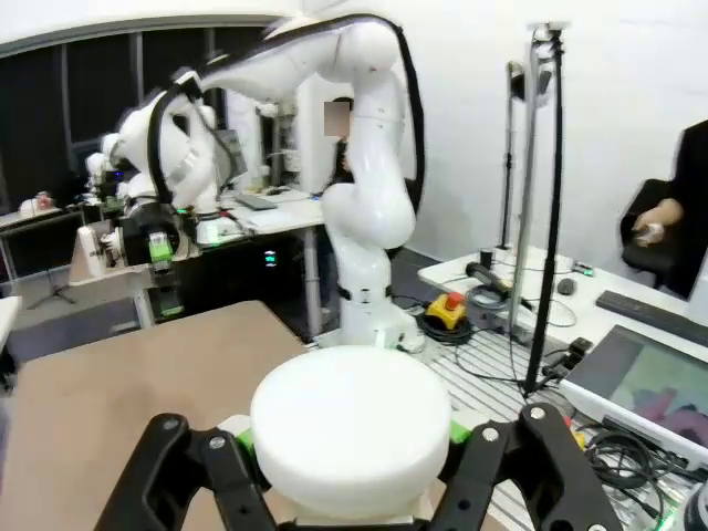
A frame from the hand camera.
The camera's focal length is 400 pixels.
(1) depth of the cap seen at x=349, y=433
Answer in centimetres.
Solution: 9.8 cm
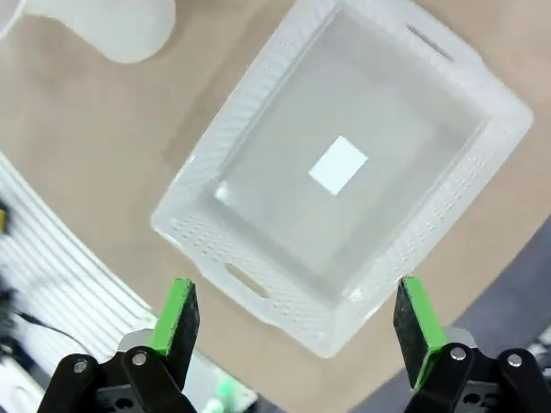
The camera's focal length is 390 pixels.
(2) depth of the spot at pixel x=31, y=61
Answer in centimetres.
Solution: 42.4 cm
